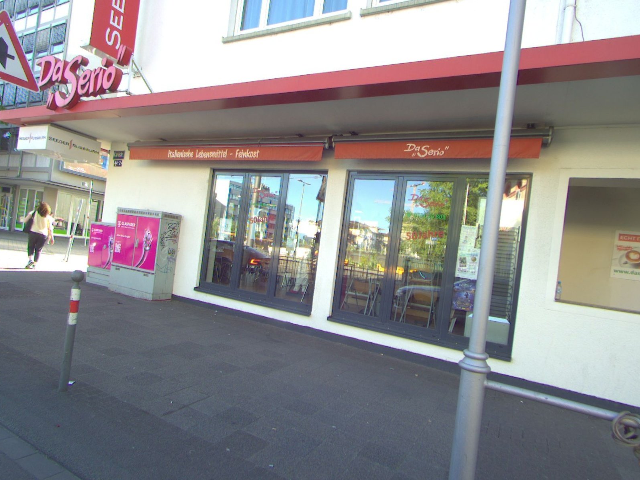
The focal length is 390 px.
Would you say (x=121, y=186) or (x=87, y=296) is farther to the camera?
(x=121, y=186)

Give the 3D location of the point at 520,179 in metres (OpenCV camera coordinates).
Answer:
(2.67, -0.77, 5.35)

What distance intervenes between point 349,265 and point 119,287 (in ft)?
16.2

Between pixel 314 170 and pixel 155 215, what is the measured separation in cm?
339

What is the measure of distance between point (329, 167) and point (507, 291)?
10.7 feet

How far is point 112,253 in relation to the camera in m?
8.58

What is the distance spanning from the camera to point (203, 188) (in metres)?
7.95

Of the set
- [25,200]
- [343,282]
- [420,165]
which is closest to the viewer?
[420,165]

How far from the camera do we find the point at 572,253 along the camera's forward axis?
263 inches

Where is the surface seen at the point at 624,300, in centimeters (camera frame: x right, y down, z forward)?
(478, 92, 631)

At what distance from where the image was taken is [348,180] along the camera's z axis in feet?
21.4

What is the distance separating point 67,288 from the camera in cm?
804

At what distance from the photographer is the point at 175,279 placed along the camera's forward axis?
8.10 meters

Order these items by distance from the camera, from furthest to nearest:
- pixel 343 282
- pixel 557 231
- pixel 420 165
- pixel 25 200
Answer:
pixel 25 200, pixel 343 282, pixel 420 165, pixel 557 231

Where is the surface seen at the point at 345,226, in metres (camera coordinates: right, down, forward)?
(0.41, -0.21, 6.48)

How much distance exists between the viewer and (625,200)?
6.44 m

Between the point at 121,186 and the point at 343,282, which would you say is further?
the point at 121,186

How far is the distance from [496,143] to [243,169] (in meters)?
6.02

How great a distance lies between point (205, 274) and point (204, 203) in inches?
54.1

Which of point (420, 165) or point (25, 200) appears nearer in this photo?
point (420, 165)

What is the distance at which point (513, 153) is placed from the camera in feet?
6.84

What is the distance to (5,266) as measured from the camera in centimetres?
1017

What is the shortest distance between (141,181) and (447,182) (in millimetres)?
6637
